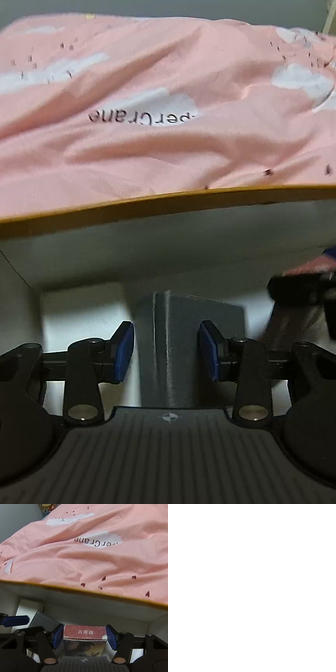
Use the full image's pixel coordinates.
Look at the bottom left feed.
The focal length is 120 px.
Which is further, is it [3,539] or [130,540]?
[3,539]

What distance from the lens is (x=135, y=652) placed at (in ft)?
0.54

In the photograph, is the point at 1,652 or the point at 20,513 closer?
the point at 1,652

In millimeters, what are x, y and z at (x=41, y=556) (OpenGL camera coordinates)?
(-125, 94, -326)

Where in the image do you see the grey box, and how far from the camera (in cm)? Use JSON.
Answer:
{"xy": [43, 620], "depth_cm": 19.3}

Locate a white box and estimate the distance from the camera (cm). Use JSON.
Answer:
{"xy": [27, 606], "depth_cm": 23.4}

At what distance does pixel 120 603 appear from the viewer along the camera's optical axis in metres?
0.14

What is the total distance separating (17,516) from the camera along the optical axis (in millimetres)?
1152

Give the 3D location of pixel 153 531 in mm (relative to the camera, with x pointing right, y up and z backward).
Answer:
(221, 189, -304)

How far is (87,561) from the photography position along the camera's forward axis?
0.958 feet

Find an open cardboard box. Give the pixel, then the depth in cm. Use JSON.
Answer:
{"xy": [103, 593], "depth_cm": 12.6}

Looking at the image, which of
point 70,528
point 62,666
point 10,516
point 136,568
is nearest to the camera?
point 62,666

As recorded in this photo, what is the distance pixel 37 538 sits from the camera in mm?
385

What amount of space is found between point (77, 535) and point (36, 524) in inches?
8.79

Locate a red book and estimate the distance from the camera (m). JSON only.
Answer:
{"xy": [85, 632], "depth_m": 0.122}

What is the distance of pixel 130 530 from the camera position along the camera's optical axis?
313mm

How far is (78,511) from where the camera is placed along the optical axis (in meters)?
0.53

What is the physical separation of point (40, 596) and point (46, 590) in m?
0.06

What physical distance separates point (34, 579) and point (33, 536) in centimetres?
23.1

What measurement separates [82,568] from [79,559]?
0.097ft

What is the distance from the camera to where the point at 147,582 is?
238mm
